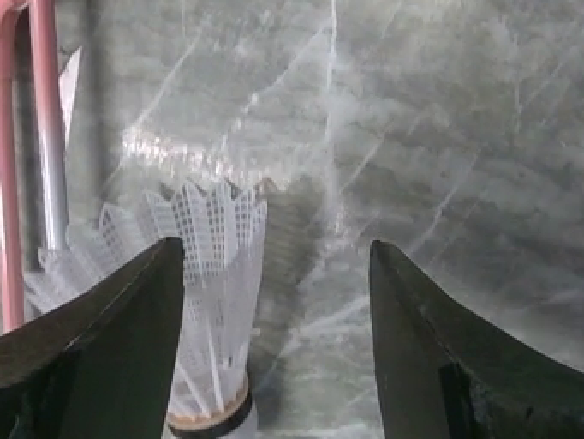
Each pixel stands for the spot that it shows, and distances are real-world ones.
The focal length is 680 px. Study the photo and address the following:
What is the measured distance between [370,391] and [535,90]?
0.096 meters

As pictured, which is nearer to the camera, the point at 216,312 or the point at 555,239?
the point at 555,239

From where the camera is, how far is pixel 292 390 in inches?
8.20

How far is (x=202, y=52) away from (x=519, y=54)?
0.282 ft

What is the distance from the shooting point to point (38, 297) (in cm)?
23.1

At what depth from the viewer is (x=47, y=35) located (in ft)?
0.619

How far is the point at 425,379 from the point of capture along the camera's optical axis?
0.084 m

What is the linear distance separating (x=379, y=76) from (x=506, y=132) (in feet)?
0.114

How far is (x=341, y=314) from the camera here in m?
0.195

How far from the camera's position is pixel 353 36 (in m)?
0.171

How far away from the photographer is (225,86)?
189 millimetres

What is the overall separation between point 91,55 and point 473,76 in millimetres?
114

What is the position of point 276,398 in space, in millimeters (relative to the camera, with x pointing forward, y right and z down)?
(212, -5, 55)

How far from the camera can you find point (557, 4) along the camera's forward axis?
0.151 metres

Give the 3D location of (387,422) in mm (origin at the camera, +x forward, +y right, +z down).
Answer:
(123, 17, 36)

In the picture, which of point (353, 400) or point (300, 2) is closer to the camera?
point (300, 2)

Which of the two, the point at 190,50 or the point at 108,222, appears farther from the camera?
the point at 108,222

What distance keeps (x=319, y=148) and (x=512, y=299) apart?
2.52 inches

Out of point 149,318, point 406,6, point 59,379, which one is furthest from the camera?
point 406,6

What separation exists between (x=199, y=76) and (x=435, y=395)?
5.35 inches

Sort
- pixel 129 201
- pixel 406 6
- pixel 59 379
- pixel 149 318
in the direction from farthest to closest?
1. pixel 129 201
2. pixel 406 6
3. pixel 149 318
4. pixel 59 379

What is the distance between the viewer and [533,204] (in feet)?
0.543

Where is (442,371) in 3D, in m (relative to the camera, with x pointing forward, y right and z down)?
(0.080, 0.018, 0.018)
